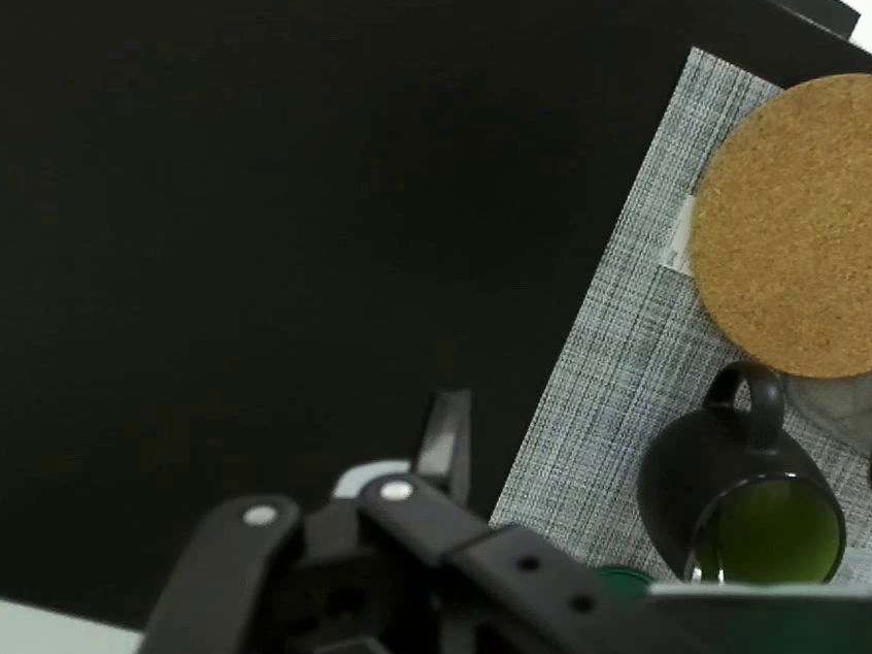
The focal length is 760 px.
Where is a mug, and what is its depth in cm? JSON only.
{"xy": [741, 515], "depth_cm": 41.5}
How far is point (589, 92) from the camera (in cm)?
42.5
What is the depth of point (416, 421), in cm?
46.6
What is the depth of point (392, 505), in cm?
11.0
